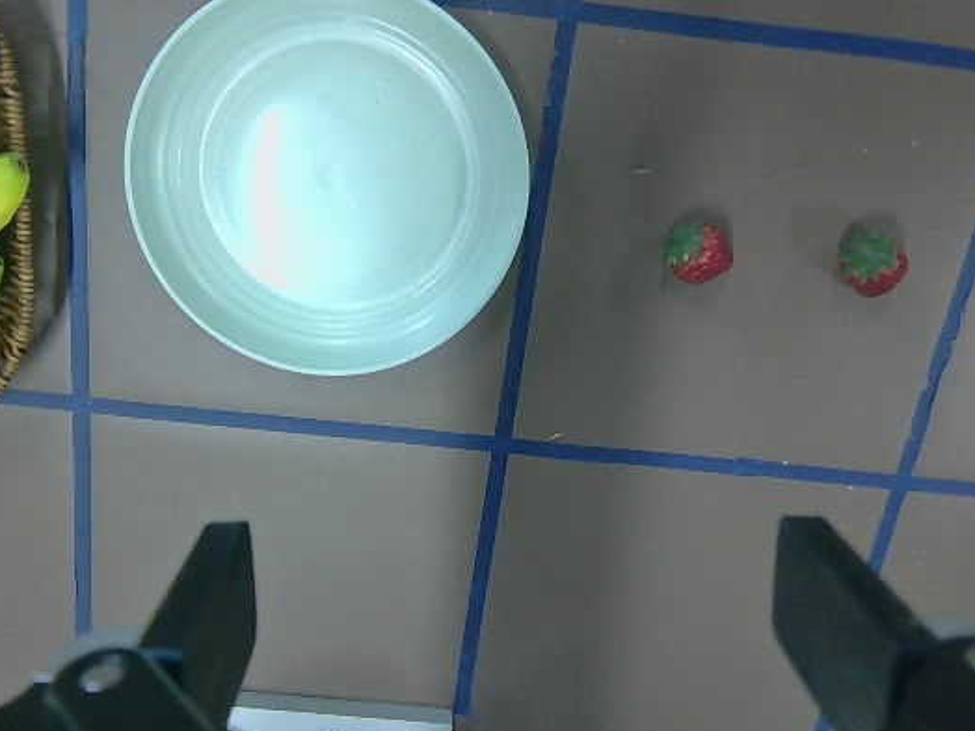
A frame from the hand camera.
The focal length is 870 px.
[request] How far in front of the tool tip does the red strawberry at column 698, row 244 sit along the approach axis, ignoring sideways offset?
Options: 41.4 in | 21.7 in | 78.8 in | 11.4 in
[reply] 11.4 in
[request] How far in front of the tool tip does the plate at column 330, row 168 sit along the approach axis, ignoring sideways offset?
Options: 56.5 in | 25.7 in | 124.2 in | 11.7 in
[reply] 11.7 in
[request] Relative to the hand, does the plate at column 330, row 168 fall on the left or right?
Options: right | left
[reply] left
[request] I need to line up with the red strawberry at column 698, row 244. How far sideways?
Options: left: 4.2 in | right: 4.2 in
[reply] right: 4.2 in
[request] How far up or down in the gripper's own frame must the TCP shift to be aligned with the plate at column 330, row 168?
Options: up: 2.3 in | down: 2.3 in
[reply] up: 2.3 in
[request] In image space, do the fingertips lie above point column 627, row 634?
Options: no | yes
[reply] yes
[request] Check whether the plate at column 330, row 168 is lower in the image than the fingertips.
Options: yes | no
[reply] no
